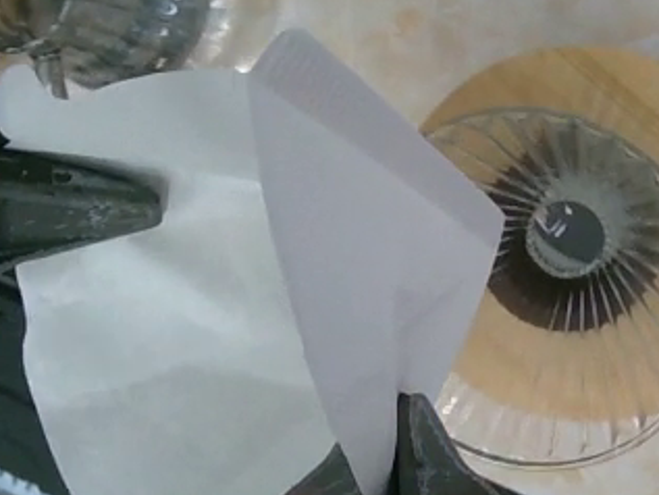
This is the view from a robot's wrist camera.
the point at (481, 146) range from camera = 261 mm
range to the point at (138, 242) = 167 mm
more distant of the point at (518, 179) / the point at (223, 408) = The point at (518, 179)
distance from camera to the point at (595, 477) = 407 mm
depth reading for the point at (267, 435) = 164 mm
